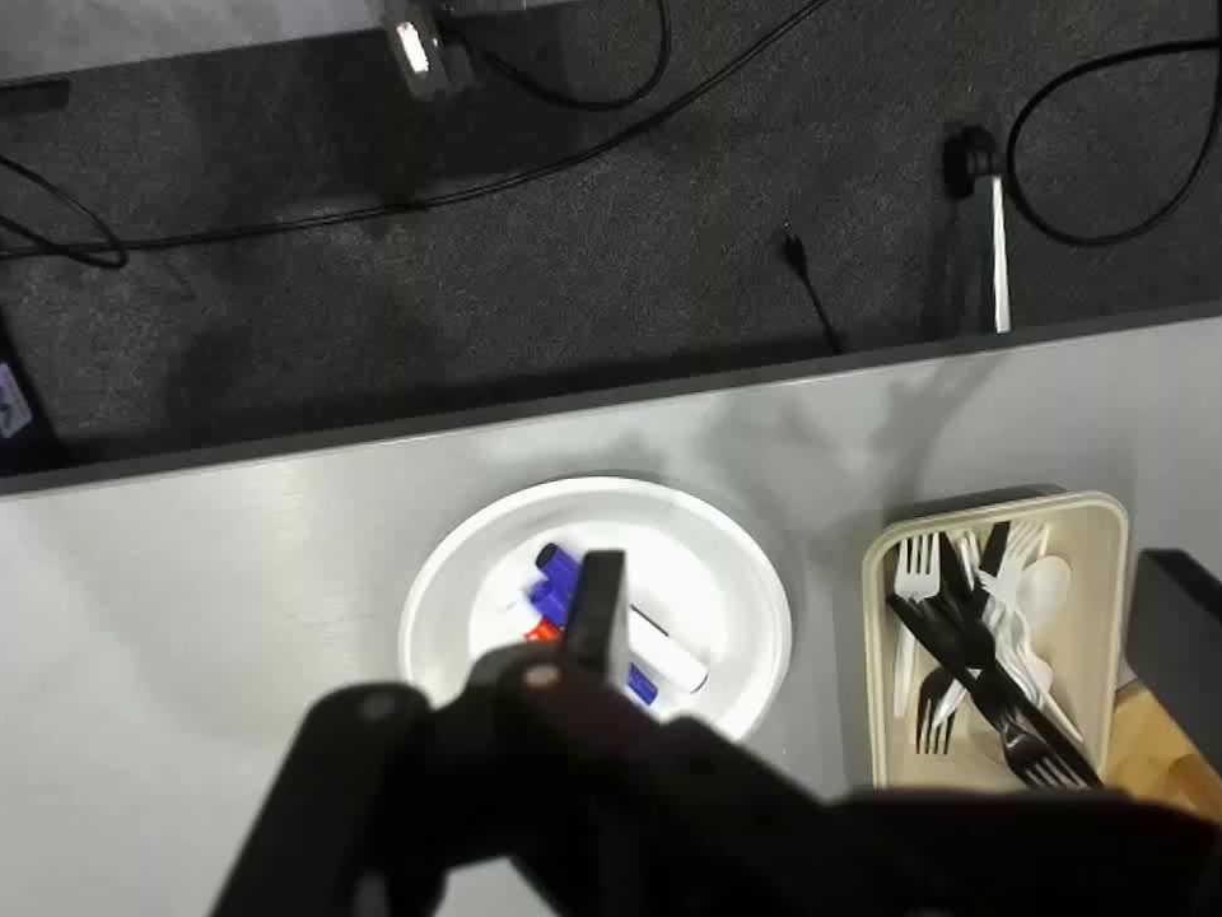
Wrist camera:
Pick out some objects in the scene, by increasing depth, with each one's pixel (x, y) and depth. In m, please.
beige plastic tray: [1090, 530]; 0.536 m
white plate: [691, 568]; 0.546 m
white plastic fork: [918, 571]; 0.546 m
white plastic fork: [1027, 540]; 0.555 m
black plastic fork: [1027, 755]; 0.584 m
black plastic fork: [931, 738]; 0.608 m

